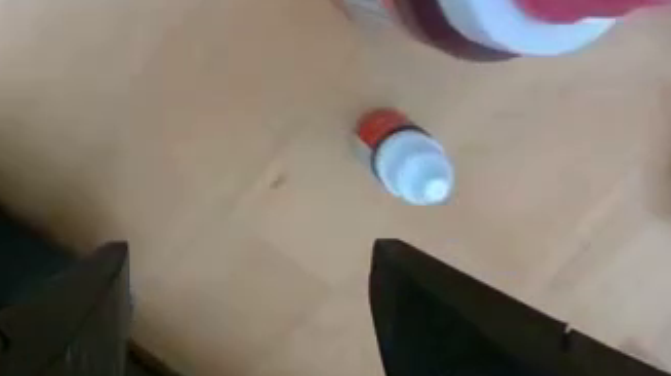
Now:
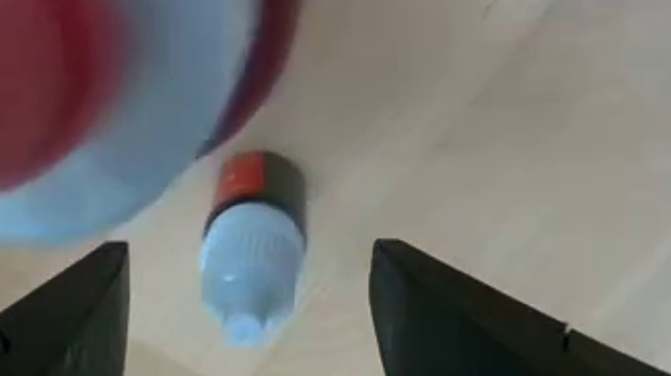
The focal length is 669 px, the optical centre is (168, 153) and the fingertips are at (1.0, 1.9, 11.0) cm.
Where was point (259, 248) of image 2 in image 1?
[423, 155]
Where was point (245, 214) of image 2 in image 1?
[407, 134]
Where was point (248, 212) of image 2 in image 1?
[408, 134]
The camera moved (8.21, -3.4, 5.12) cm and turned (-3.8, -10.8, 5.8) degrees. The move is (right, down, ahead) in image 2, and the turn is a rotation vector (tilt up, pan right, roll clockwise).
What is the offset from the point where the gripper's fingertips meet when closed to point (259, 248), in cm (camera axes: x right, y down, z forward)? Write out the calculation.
Same point in image 1: (423, 155)
Lens distortion: small
With the camera's turn undone = (423, 155) rotated by (3.8, 10.8, -5.8) degrees = (578, 73)
Parallax in x = 578 − 259 = 319 px
Pixels from centre = 578 − 168 = 410 px
Depth = (focal length × move right − pixels from centre × move ahead) / parallax = (669 × 8.21 − 410 × 5.12) / 319 = (5492.49 − 2099.2) / 319 = 3393.29 / 319 = 10.6 cm
Right of the camera = (x − centre x) × depth / focal length = (259 − 168) × 10.6 / 669 = 1.4 cm
Down from the camera = (y − centre y) × depth / focal length = (248 − 153) × 10.6 / 669 = 1.5 cm
From the fingertips = (right, down, depth) − fingertips = (1.4, 1.5, 10.6) − (1.0, 1.9, 11.0) = (0.4, -0.4, -0.4) cm
Between the fingers? yes
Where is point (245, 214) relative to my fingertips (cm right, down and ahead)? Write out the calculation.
Same point in image 1: (407, 134)
Lens distortion: small
With the camera's turn undone = (407, 134) rotated by (3.8, 10.8, -5.8) degrees = (557, 52)
Parallax in x = 557 − 245 = 312 px
Pixels from centre = 557 − 168 = 389 px
Depth = (focal length × move right − pixels from centre × move ahead) / parallax = (669 × 8.21 − 389 × 5.12) / 312 = (5492.49 − 1991.68) / 312 = 3500.81 / 312 = 11.2 cm
Right of the camera = (x − centre x) × depth / focal length = (245 − 168) × 11.2 / 669 = 1.3 cm
Down from the camera = (y − centre y) × depth / focal length = (214 − 153) × 11.2 / 669 = 1.0 cm
From the fingertips = (right, down, depth) − fingertips = (1.3, 1.0, 11.2) − (1.0, 1.9, 11.0) = (0.3, -0.9, 0.2) cm
Between the fingers? maybe
